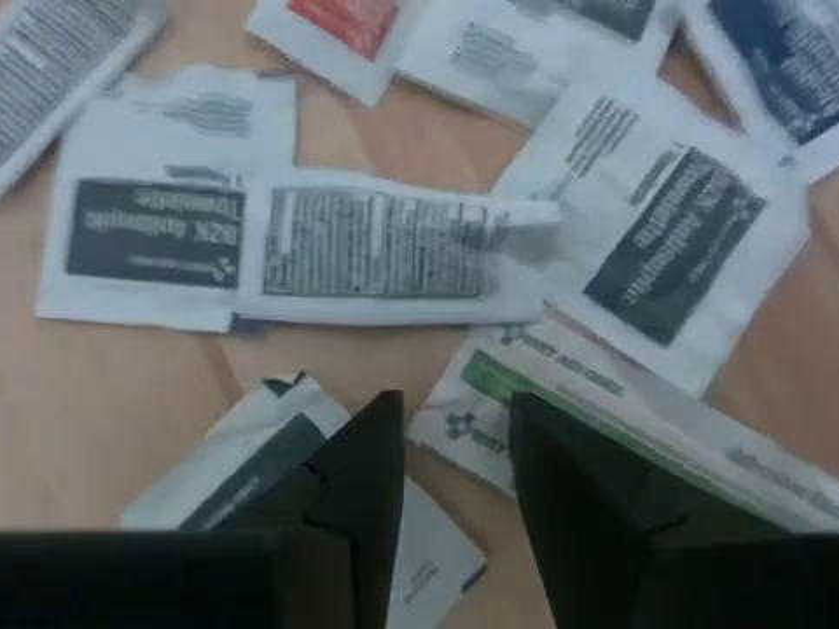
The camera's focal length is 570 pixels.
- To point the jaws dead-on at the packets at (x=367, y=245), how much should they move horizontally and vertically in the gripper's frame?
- In the gripper's own frame, pointing the fingers straight at the packets at (x=367, y=245) calls for a shift of 1.8 cm to the left and 3.0 cm up.
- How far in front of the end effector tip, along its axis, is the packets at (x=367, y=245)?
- The remaining forward travel before the fingers are even with the packets at (x=367, y=245) is 1.5 cm.
